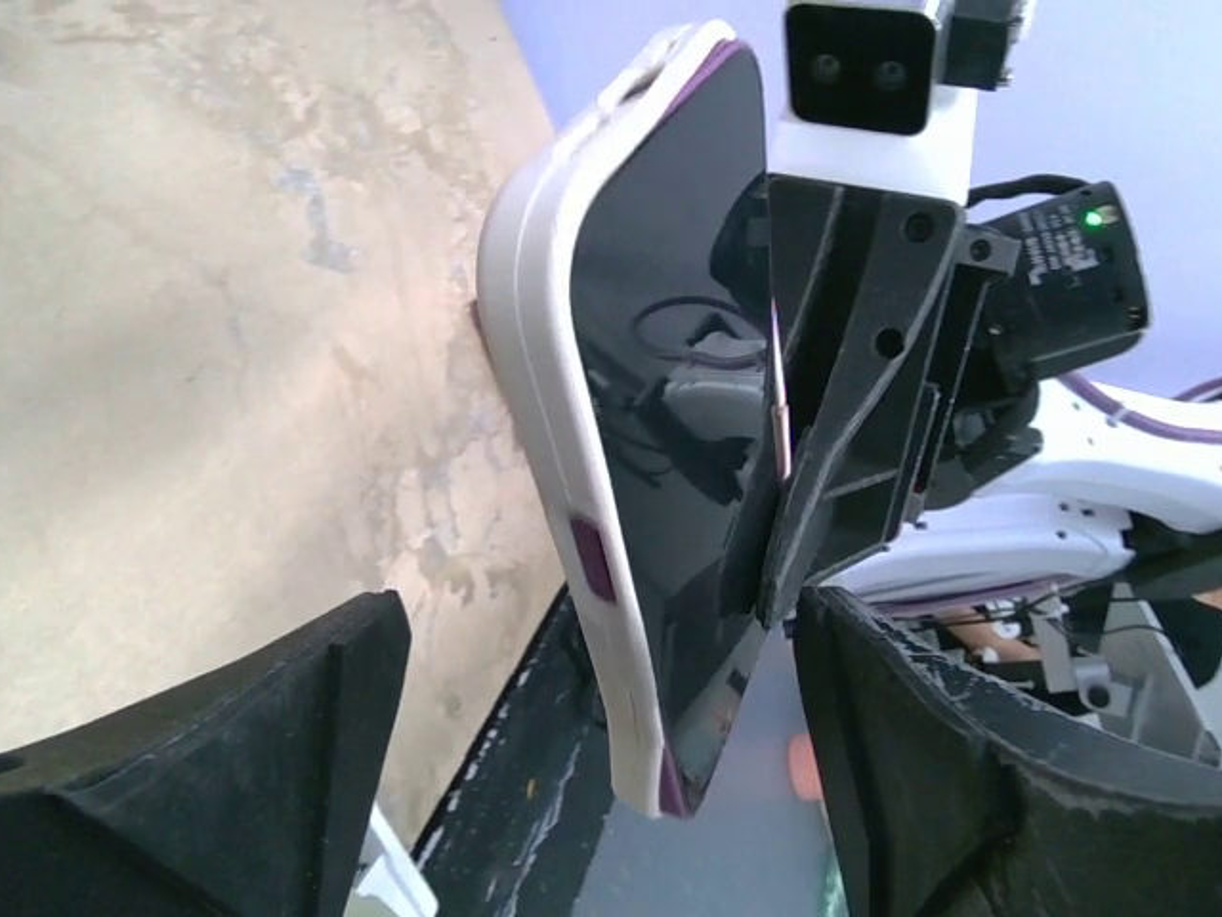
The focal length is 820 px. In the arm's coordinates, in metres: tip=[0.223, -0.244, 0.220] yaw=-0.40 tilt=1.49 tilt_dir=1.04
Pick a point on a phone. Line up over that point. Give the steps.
Phone: at (665, 440)
Spot straight below the gripper: (603, 605)
Gap right in the image ≈ -0.026 m (measured parallel to the ground, though from here the point appears right of the landing spot)
Gap up in the image ≈ 0.011 m
Image right, in the arm's axes = (cos(yaw), sin(yaw)) = (cos(-0.40), sin(-0.40)) = (0.921, -0.389)
Image up, in the arm's axes = (-sin(yaw), cos(yaw)) = (0.389, 0.921)
Move = gap right × image right + gap up × image up = -0.026 × (0.921, -0.389) + 0.011 × (0.389, 0.921) = (-0.020, 0.020) m
Goal = tip + move = (0.223, -0.244) + (-0.020, 0.020) = (0.203, -0.224) m
Distance to move = √((-0.020)² + 0.020²) = 0.028 m
Lined up already (within 0.02 m)? 0.028 ≥ 0.02, so no
